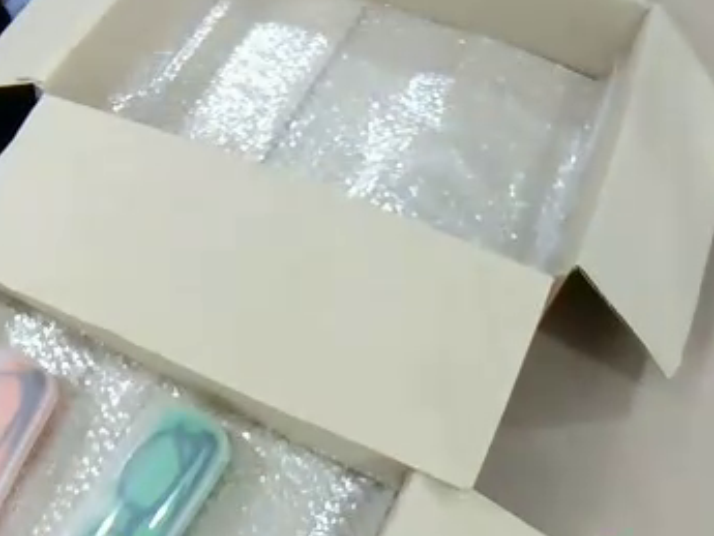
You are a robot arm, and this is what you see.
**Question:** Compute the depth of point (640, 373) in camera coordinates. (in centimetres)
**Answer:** Approximately 48.6 centimetres.

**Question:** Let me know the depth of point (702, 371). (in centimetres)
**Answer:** 48.7 centimetres, roughly.

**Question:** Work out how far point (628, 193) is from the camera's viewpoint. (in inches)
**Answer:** 17.7 inches, roughly.

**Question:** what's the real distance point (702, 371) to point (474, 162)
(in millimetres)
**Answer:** Around 222 millimetres, point to point.

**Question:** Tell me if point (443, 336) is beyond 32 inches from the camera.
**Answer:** No.

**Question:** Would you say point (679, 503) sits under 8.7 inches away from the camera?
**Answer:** No.

